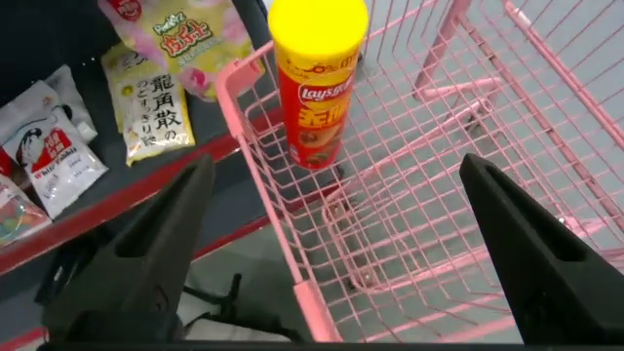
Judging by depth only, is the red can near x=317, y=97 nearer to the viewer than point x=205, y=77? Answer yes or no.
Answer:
yes
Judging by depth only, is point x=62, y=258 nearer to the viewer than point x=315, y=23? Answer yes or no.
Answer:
no
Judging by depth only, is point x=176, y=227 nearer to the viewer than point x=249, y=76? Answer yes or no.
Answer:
yes
